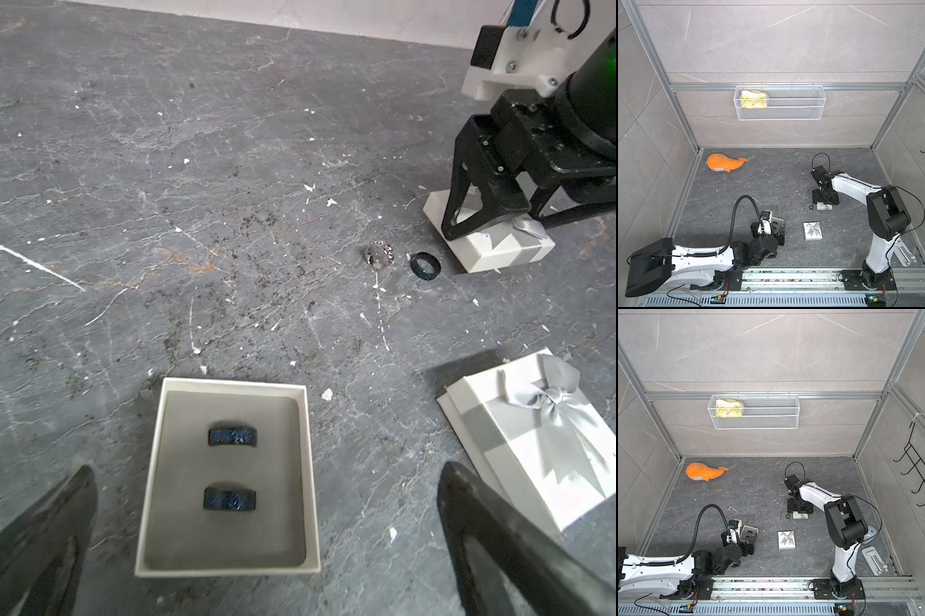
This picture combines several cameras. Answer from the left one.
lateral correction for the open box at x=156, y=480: left
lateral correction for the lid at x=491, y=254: right
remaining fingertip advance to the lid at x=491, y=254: 7in
